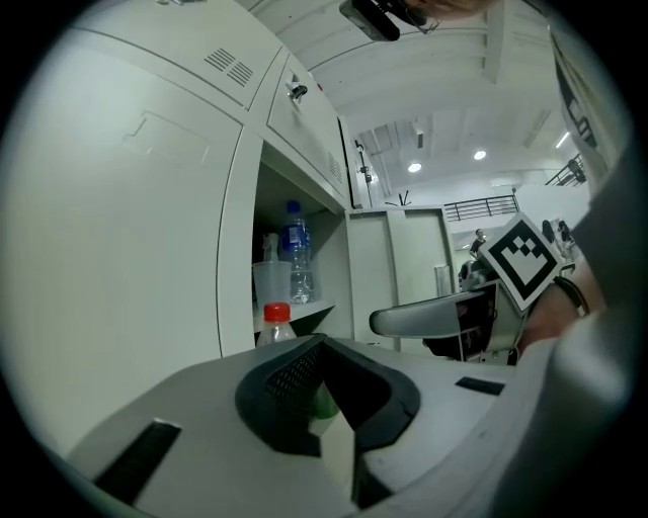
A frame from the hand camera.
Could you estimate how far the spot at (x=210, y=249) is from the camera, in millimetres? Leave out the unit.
94
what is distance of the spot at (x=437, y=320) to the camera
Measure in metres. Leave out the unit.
0.101
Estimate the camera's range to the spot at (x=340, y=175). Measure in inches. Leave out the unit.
14.3
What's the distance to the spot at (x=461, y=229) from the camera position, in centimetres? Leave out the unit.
433.6
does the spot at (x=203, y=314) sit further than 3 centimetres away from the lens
Yes.
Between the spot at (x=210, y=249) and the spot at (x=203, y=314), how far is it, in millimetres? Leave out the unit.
45
